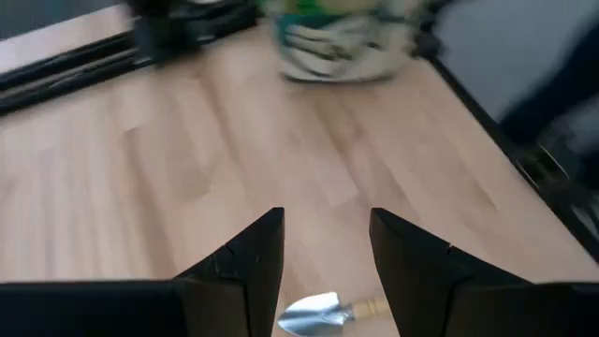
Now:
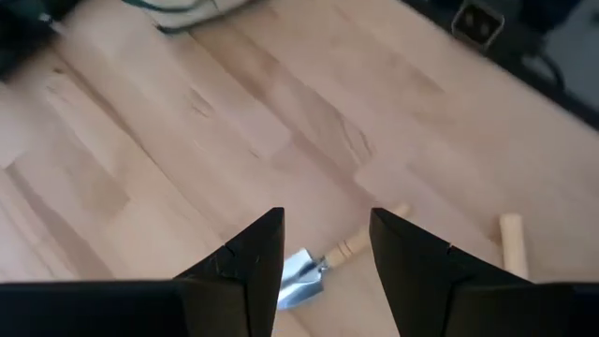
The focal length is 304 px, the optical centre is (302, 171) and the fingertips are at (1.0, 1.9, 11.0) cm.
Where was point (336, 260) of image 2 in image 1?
[361, 313]
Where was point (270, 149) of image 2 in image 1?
[336, 198]
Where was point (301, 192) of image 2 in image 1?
[349, 243]
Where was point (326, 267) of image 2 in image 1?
[350, 315]
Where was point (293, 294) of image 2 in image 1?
[312, 325]
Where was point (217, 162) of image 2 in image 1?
[290, 192]
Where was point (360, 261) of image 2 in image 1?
[381, 320]
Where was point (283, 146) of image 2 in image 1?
[347, 200]
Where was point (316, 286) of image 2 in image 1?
[337, 328]
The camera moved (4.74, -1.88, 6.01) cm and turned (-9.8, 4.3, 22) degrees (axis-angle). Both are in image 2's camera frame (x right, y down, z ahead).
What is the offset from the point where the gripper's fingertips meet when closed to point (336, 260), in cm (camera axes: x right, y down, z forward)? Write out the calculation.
In image 1: (361, 313)
Lens distortion: small
Corrected for the turn = (361, 313) rotated by (9.8, -4.3, -22) degrees = (371, 228)
Parallax in x = 371 - 336 = 35 px
Pixels from centre = 371 - 302 = 69 px
Depth = (focal length * move right - pixels from centre * move ahead) / parallax = (304 * 4.74 - 69 * 6.01) / 35 = (1440.96 - 414.69) / 35 = 1026.27 / 35 = 29.3 cm
Right of the camera = (x - centre x) * depth / focal length = (336 - 302) * 29.3 / 304 = 3.3 cm
Down from the camera = (y - centre y) * depth / focal length = (260 - 171) * 29.3 / 304 = 8.6 cm
From the fingertips = (right, down, depth) - fingertips = (3.3, 8.6, 29.3) - (1.0, 1.9, 11.0) = (2.3, 6.7, 18.3) cm
Would the fingertips close on that exact spot? no
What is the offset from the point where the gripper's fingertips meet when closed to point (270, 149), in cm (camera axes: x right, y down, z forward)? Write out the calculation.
In image 1: (336, 198)
Lens distortion: small
Corrected for the turn = (336, 198) rotated by (9.8, -4.3, -22) degrees = (311, 137)
Parallax in x = 311 - 270 = 41 px
Pixels from centre = 311 - 302 = 9 px
Depth = (focal length * move right - pixels from centre * move ahead) / parallax = (304 * 4.74 - 9 * 6.01) / 41 = (1440.96 - 54.09) / 41 = 1386.87 / 41 = 33.8 cm
Right of the camera = (x - centre x) * depth / focal length = (270 - 302) * 33.8 / 304 = -3.6 cm
Down from the camera = (y - centre y) * depth / focal length = (149 - 171) * 33.8 / 304 = -2.4 cm
From the fingertips = (right, down, depth) - fingertips = (-3.6, -2.4, 33.8) - (1.0, 1.9, 11.0) = (-4.6, -4.3, 22.8) cm
Would the fingertips close on that exact spot? no
